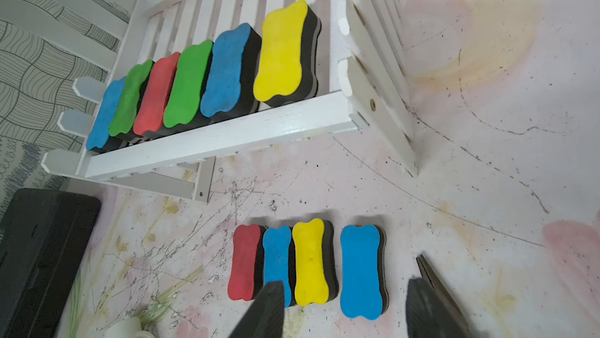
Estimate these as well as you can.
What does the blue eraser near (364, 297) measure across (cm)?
3.7 centimeters.
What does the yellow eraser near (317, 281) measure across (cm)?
3.7 centimeters.
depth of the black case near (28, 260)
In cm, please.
41.7 centimeters.
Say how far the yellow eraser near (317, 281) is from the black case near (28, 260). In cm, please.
47.6 centimeters.
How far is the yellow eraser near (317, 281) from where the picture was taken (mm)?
258 millimeters.
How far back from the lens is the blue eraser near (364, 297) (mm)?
237 millimeters.
